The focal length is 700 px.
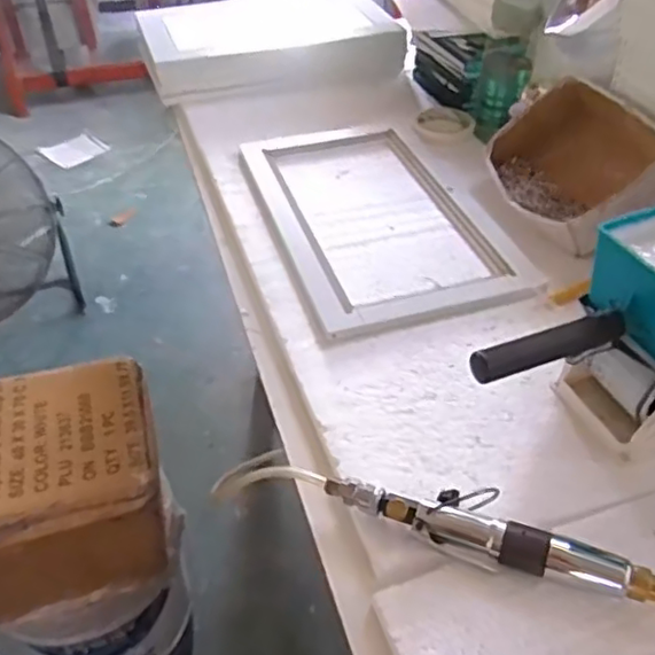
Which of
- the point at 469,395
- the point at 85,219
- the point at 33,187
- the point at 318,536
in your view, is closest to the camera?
the point at 318,536

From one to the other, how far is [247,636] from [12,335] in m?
1.156

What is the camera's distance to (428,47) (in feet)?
3.898

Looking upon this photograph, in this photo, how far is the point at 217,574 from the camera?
1414 mm

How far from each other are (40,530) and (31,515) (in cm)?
2.2

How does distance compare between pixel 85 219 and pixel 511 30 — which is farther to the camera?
pixel 85 219

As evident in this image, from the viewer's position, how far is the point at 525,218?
0.850 m

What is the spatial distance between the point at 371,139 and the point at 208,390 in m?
0.906

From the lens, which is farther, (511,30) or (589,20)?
(511,30)

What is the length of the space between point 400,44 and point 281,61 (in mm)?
217

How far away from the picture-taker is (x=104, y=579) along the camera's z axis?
0.982m

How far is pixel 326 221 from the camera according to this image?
898 mm

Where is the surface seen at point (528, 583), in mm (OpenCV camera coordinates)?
(150, 192, 520)

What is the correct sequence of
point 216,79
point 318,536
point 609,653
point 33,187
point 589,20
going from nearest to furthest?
point 609,653 < point 318,536 < point 589,20 < point 216,79 < point 33,187

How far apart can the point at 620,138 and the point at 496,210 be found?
0.688 ft

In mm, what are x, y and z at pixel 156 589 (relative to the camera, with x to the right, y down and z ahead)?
(-257, 394, 1068)

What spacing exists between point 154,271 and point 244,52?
4.026 ft

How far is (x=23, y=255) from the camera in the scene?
208.8 cm

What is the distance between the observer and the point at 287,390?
692 millimetres

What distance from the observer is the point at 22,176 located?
204.2 centimetres

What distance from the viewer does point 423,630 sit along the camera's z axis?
0.500 meters

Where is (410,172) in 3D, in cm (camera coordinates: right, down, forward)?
(11.9, -22.2, 100.2)
